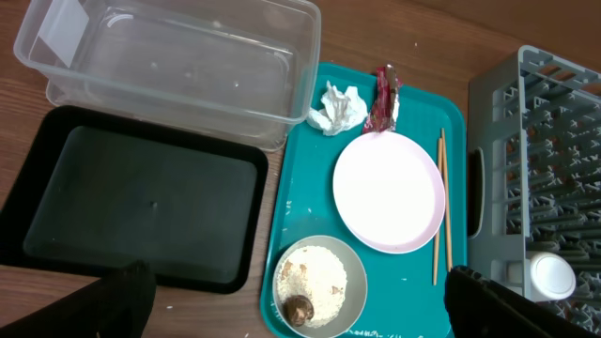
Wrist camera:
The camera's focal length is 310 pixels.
### Determine if the end effector, advanced 10 cm along its pointing direction, would still be short of the teal tray at 404,313.
Options: Yes | No
Yes

### In the tool frame, what is the left/right and up/down move toward the teal tray at 404,313?
Options: 14.6 cm right; 29.9 cm up | 14.6 cm right; 29.9 cm down | 14.6 cm left; 29.9 cm down | 14.6 cm left; 29.9 cm up
14.6 cm right; 29.9 cm down

### How much further along its pointing direction must the tool tip go to reach the level of the pale plate at 389,187?
Options: 17.1 cm | 142.0 cm | 34.6 cm | 70.1 cm
34.6 cm

### Say whether the pale plate at 389,187 is left of the gripper.
Options: Yes | No
No

### How far from the tips of my gripper is the tissue at 343,114?
Options: 112.2 cm | 38.6 cm | 78.6 cm | 55.1 cm
38.6 cm

